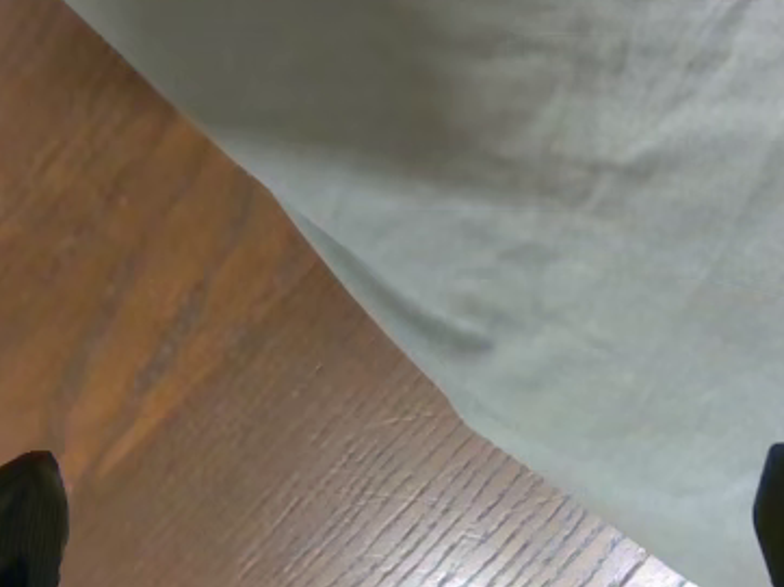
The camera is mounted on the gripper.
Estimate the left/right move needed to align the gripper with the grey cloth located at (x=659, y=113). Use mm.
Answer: right: 66
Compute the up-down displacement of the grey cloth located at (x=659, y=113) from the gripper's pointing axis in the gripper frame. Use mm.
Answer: up: 27
